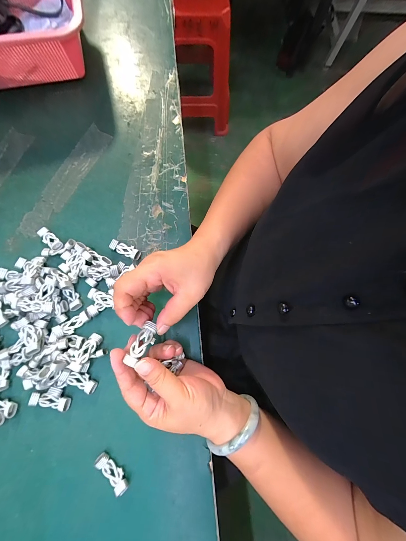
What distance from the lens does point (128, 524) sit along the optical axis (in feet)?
0.798

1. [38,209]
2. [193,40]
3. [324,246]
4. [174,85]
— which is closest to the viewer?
[324,246]

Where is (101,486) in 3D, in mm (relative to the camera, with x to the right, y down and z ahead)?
(-115, 243, 250)

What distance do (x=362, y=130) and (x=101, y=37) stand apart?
48.7 cm

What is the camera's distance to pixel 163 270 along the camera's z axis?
21.1 cm

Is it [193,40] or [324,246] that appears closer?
[324,246]

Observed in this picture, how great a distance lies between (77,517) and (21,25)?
0.698 m

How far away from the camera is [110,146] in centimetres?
35.1

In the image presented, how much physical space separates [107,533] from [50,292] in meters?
0.276

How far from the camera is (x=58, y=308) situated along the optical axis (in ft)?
0.930

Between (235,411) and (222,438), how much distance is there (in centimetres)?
2.6

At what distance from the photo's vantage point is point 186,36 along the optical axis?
0.830m

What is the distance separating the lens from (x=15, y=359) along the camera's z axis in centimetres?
27.2

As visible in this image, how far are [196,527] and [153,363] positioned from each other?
0.644 ft

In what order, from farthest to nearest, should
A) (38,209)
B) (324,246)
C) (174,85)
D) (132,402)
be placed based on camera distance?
1. (174,85)
2. (38,209)
3. (132,402)
4. (324,246)

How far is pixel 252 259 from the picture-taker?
252 millimetres

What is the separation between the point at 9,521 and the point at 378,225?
1.511 feet

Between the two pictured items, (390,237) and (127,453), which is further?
(127,453)

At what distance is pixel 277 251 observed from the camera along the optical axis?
0.696 ft

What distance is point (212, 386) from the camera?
0.755 ft

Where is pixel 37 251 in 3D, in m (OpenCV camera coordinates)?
(-0.229, -0.027, 0.307)

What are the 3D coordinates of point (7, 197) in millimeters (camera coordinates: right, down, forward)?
(-287, -107, 327)

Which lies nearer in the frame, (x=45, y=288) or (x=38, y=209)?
(x=45, y=288)
